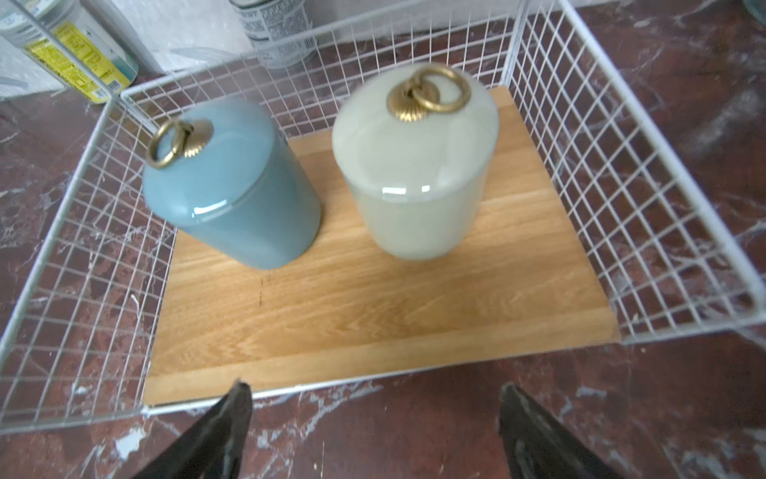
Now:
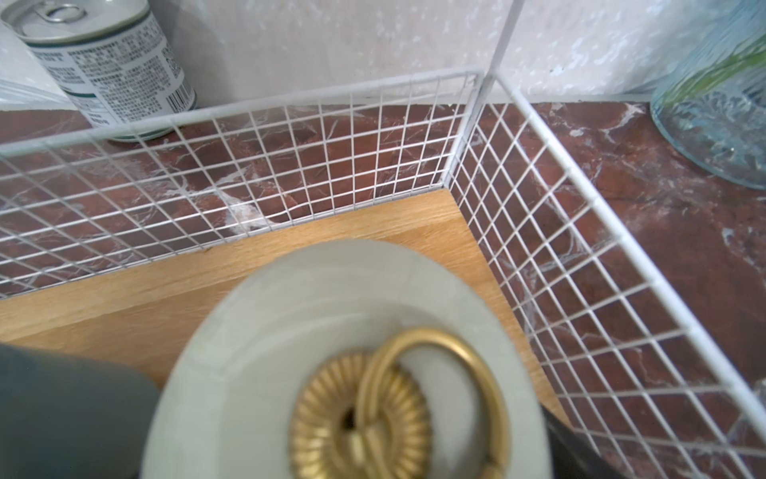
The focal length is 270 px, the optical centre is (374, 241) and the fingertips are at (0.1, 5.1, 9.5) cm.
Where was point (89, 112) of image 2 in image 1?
[262, 53]
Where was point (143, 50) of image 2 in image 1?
[295, 4]
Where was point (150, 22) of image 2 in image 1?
out of view
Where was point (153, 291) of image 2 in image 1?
[306, 149]
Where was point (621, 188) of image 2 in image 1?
[680, 66]
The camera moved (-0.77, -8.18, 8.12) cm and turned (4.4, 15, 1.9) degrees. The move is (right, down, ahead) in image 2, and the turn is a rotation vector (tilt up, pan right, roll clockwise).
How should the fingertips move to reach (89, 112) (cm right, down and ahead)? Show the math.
In image 1: (262, 53)
Lens distortion: small
With the camera's turn undone = (262, 53) rotated by (-4.4, -15, -1.9) degrees = (169, 61)
Parallax in x = 169 − 89 = 80 px
Pixels from centre = 169 − 374 = -205 px
Depth = (focal length × move right − pixels from centre × move ahead) / parallax = (270 × (-0.77) − (-205) × 8.12) / 80 = (-207.9 − (-1664.6)) / 80 = 1456.7 / 80 = 18.2 cm
Right of the camera ≈ -19.3 cm
Down from the camera ≈ -8.1 cm
From the fingertips = (right, down, depth) − fingertips = (-19.3, -8.1, 18.2) − (0.1, 5.1, 9.5) = (-19.4, -13.2, 8.7) cm
Would closing now pinch that exact spot? no
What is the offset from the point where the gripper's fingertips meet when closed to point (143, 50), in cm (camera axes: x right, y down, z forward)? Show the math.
In image 1: (295, 4)
Lens distortion: small
With the camera's turn undone = (295, 4) rotated by (-4.4, -15, -1.9) degrees = (210, 17)
Parallax in x = 210 − 143 = 67 px
Pixels from centre = 210 − 374 = -164 px
Depth = (focal length × move right − pixels from centre × move ahead) / parallax = (270 × (-0.77) − (-164) × 8.12) / 67 = (-207.9 − (-1331.68)) / 67 = 1123.78 / 67 = 16.8 cm
Right of the camera ≈ -14.4 cm
Down from the camera ≈ -11.2 cm
From the fingertips = (right, down, depth) − fingertips = (-14.4, -11.2, 16.8) − (0.1, 5.1, 9.5) = (-14.5, -16.3, 7.3) cm
Would closing now pinch that exact spot? no
